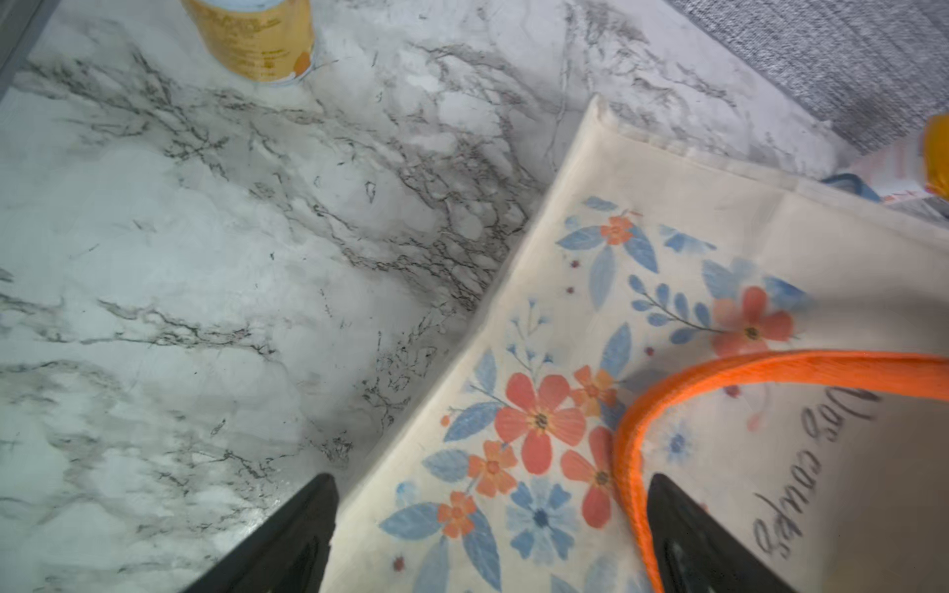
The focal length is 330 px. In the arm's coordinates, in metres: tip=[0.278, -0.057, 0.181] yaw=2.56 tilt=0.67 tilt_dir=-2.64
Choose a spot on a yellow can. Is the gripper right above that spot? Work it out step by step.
Yellow can: at (258, 35)
Where the gripper would land: (406, 397)
Error right in the image ≈ -0.100 m
Error up in the image ≈ 0.216 m
Image right, in the arm's axes = (cos(yaw), sin(yaw)) = (cos(2.56), sin(2.56)) = (-0.836, 0.549)
Image up, in the arm's axes = (-sin(yaw), cos(yaw)) = (-0.549, -0.836)
Move = error right · image right + error up · image up = -0.100 · (-0.836, 0.549) + 0.216 · (-0.549, -0.836) = (-0.035, -0.235) m
Target = tip + move = (0.278, -0.057) + (-0.035, -0.235) = (0.243, -0.292) m
Length of the move = √((-0.035)² + (-0.235)²) = 0.238 m
Lined up (within 0.02 m)? 0.238 ≥ 0.02, so no
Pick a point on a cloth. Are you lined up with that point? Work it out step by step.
Cloth: at (687, 256)
Where the gripper would land: (406, 397)
Error right in the image ≈ 0.148 m
Error up in the image ≈ 0.088 m
Image right, in the arm's axes = (cos(yaw), sin(yaw)) = (cos(2.56), sin(2.56)) = (-0.836, 0.549)
Image up, in the arm's axes = (-sin(yaw), cos(yaw)) = (-0.549, -0.836)
Move = error right · image right + error up · image up = 0.148 · (-0.836, 0.549) + 0.088 · (-0.549, -0.836) = (-0.172, 0.008) m
Target = tip + move = (0.278, -0.057) + (-0.172, 0.008) = (0.106, -0.049) m
Length of the move = √((-0.172)² + 0.008²) = 0.172 m
Lined up (within 0.02 m)? 0.172 ≥ 0.02, so no
